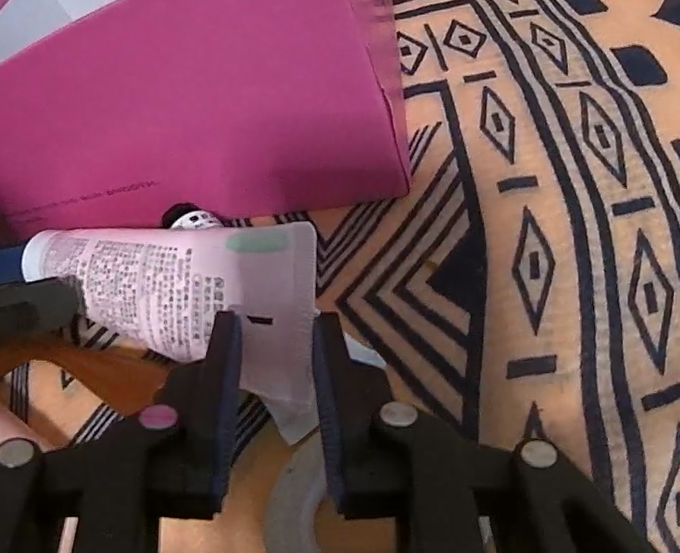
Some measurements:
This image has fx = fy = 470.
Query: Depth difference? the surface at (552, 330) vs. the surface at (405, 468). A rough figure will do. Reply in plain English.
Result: It's 5 centimeters farther away.
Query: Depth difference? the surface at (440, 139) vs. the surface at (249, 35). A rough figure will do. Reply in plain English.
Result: It's 7 centimeters farther away.
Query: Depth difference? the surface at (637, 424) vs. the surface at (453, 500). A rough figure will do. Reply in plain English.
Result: It's 4 centimeters farther away.
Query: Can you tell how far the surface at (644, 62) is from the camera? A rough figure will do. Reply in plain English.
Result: About 17 centimeters from the camera.
